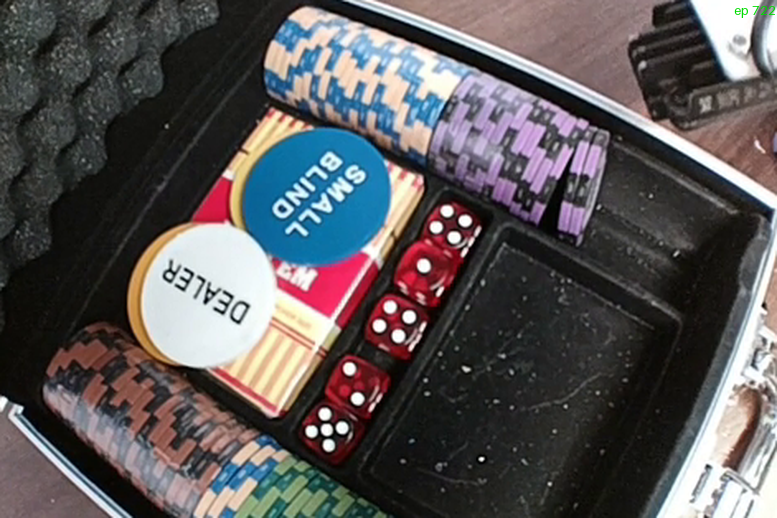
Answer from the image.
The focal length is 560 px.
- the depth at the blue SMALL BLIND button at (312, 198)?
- 17.4 cm
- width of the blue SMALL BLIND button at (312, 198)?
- 4.8 cm
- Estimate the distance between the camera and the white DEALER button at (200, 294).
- 16.9 cm
